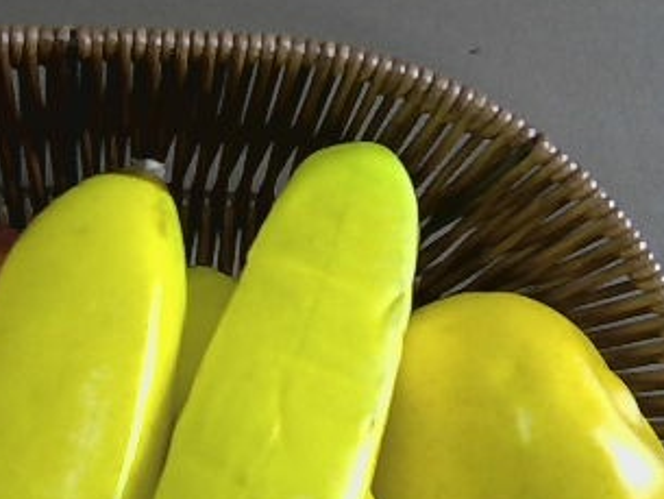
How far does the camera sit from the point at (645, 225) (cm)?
29.2

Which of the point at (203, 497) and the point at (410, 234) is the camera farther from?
point at (410, 234)

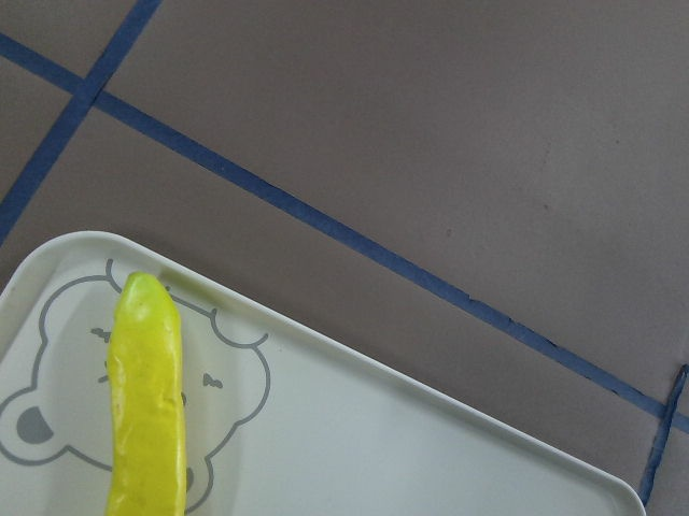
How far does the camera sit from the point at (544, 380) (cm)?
30.8

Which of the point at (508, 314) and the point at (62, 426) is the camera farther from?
point at (508, 314)

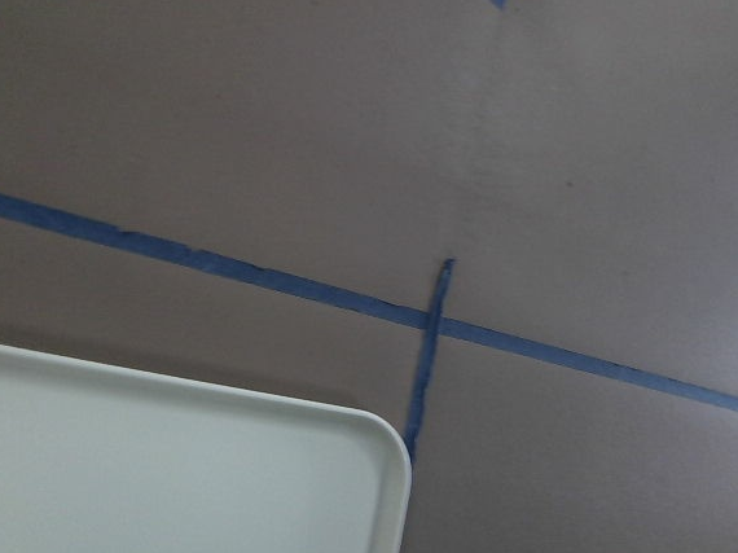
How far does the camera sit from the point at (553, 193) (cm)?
37.9

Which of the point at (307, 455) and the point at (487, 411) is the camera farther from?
point at (487, 411)

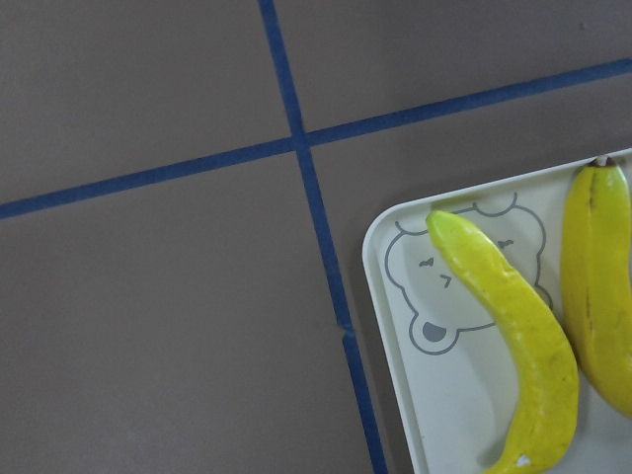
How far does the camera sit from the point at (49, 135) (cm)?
31.1

